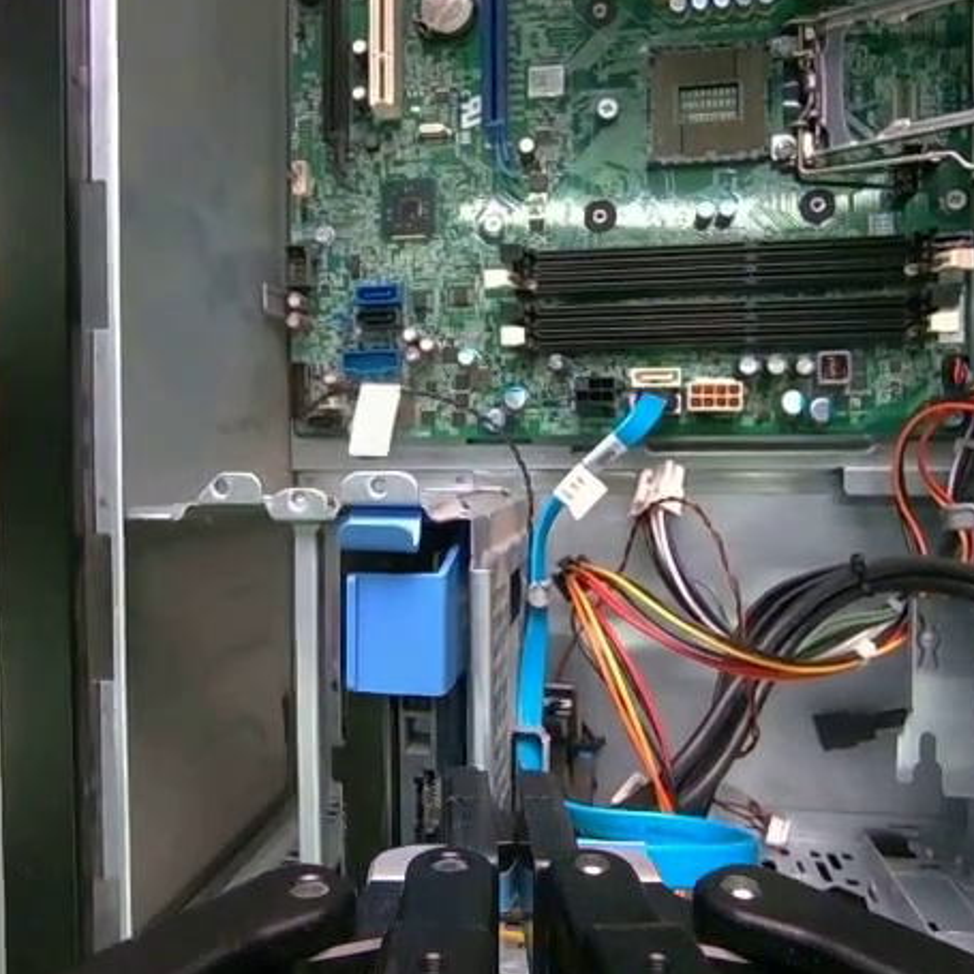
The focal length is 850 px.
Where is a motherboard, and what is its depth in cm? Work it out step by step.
Location: (591, 180)
Edges: (292, 199), (972, 199)
Size in the image = 972 - 292 = 680 px
Actual size: about 24.3 cm
Depth = focal length * actual size / size in the image = 850 * 24.3 / 680 = 30.4 cm
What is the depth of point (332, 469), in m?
0.339
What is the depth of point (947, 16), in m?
0.283
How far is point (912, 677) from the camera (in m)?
0.250
